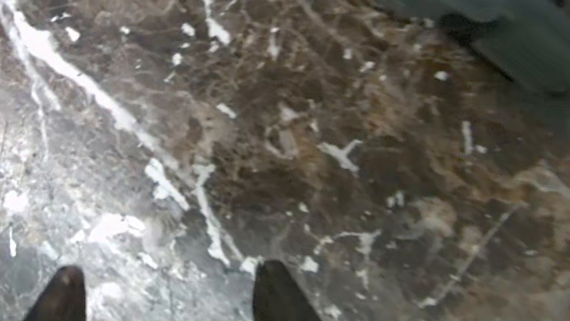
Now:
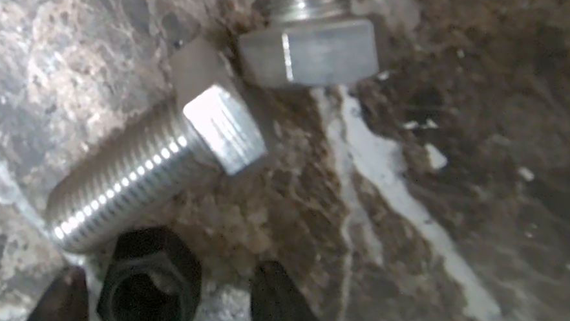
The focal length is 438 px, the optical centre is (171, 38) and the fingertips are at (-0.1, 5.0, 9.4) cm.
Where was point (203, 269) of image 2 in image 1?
out of view
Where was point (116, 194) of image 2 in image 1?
out of view
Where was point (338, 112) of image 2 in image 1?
[13, 22]
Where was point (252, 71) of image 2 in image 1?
out of view
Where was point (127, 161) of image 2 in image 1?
out of view
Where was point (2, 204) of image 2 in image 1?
out of view
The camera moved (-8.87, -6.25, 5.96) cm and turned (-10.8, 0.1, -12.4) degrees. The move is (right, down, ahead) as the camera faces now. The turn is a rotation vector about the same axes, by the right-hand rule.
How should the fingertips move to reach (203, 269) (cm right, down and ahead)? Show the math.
In image 1: out of view, so can't triangulate
Depth ≈ 10.3 cm
Right of the camera ≈ 0.7 cm
Down from the camera ≈ 5.1 cm
Offset = (right, down, depth) - fingertips = (0.7, 5.1, 10.3) - (-0.1, 5.0, 9.4) = (0.8, 0.1, 0.9) cm
Would closing now pinch that exact spot? maybe
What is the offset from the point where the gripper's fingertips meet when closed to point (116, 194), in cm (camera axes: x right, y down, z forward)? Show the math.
In image 1: out of view, so can't triangulate
Depth ≈ 8.4 cm
Right of the camera ≈ -1.1 cm
Down from the camera ≈ 2.8 cm
Offset = (right, down, depth) - fingertips = (-1.1, 2.8, 8.4) - (-0.1, 5.0, 9.4) = (-1.0, -2.2, -1.0) cm
Would closing now pinch that exact spot? no
